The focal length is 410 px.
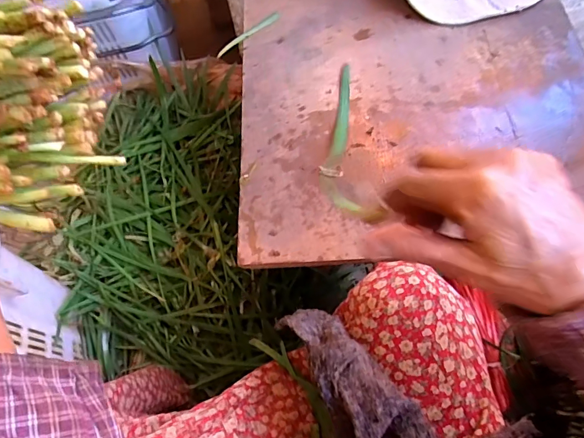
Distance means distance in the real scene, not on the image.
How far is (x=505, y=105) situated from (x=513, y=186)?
38.0cm

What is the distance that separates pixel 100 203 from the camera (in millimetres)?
762

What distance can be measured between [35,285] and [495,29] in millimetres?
745

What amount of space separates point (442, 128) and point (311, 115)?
0.159m

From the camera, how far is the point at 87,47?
0.249 meters

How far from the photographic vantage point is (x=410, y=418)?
29.3cm

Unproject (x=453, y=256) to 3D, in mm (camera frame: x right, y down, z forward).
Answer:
(85, 20, 208)

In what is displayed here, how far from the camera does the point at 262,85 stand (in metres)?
0.540

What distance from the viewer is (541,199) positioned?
0.639 ft

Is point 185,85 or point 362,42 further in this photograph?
point 185,85

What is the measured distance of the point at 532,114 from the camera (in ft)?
1.674

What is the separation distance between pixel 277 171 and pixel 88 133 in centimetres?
25.2

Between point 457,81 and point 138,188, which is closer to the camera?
point 457,81

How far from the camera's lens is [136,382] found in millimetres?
521

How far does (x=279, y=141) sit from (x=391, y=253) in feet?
0.987

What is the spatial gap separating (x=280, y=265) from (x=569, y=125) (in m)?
0.399

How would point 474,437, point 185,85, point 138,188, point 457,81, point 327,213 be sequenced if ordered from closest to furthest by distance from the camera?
point 474,437
point 327,213
point 457,81
point 138,188
point 185,85

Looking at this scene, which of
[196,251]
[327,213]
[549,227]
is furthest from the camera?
[196,251]

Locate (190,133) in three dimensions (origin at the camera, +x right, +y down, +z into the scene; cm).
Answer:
(-19.8, -16.5, 83.4)

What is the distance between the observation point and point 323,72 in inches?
21.58

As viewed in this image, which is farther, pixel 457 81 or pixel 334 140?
pixel 457 81

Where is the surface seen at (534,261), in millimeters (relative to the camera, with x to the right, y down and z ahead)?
(115, 21, 187)

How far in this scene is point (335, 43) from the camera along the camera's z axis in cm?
57.2
